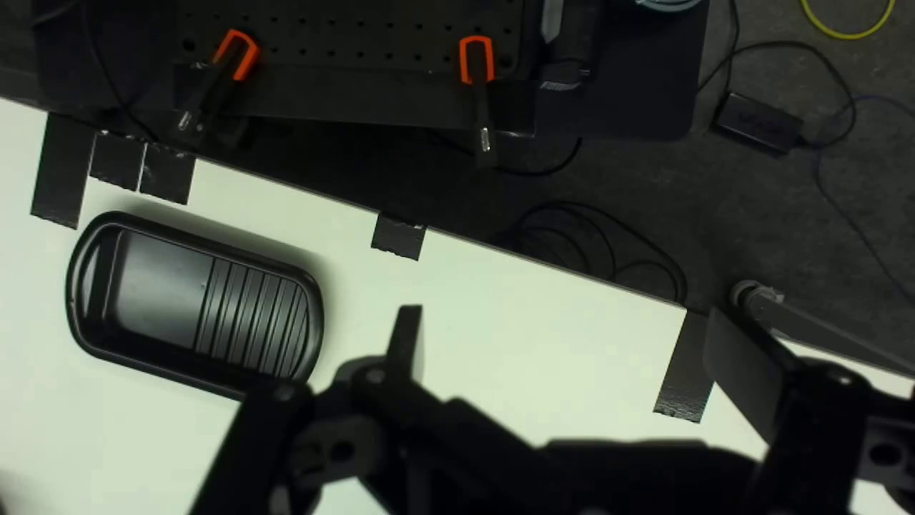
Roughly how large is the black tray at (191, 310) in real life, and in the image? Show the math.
Real size ≈ 25.5 cm
Edge pixels: (67, 271), (319, 348)
Apparent size = √((319 - 67)² + (348 - 271)²) = 264 px
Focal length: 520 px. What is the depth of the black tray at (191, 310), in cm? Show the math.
Distance = focal length × real size / apparent size = 520 × 25.5 / 264 = 50.2 cm
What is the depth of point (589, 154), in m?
1.31
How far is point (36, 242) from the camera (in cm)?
54.2
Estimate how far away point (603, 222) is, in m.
1.33
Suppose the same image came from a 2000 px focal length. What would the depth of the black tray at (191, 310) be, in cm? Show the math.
Distance = focal length × real size / apparent size = 2000 × 25.5 / 264 = 193.2 cm
